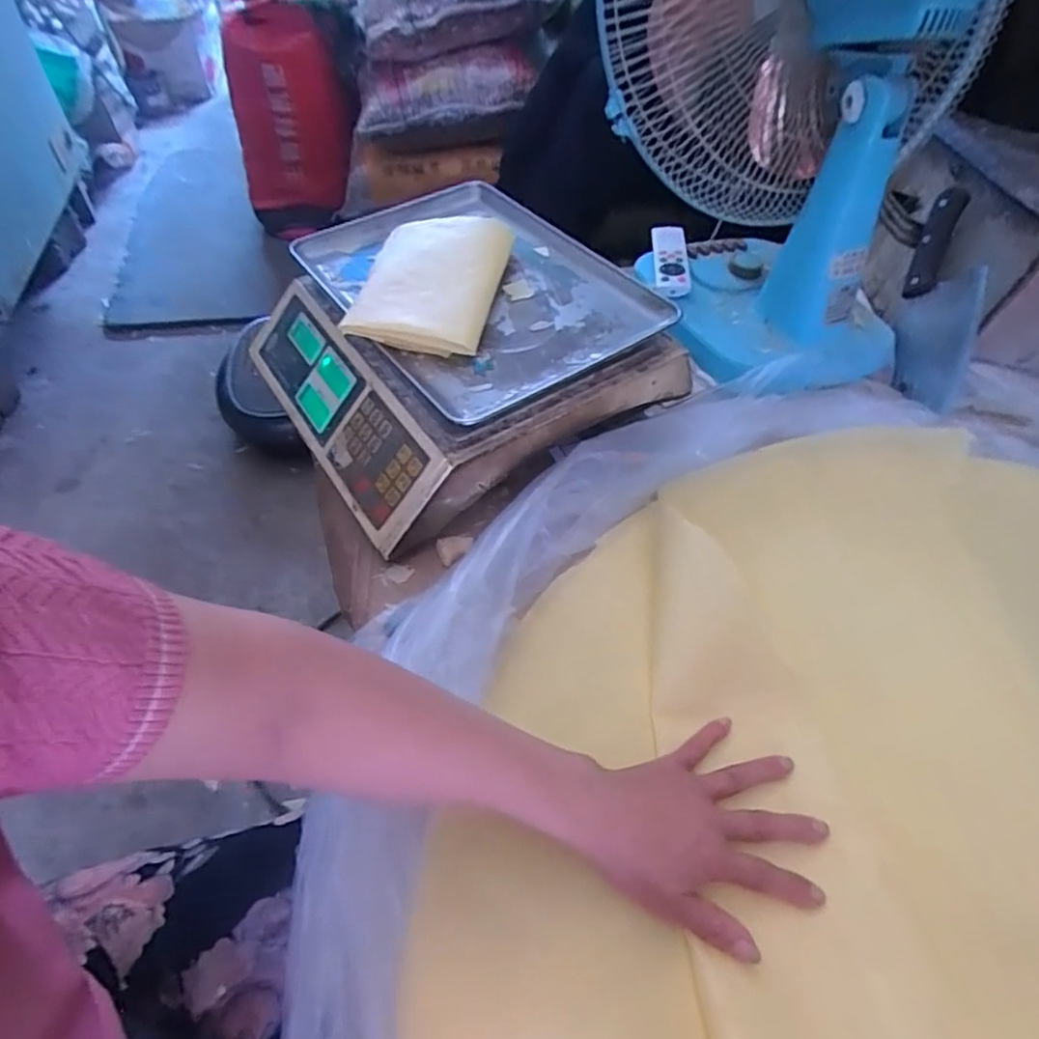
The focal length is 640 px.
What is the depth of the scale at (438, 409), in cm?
61.3
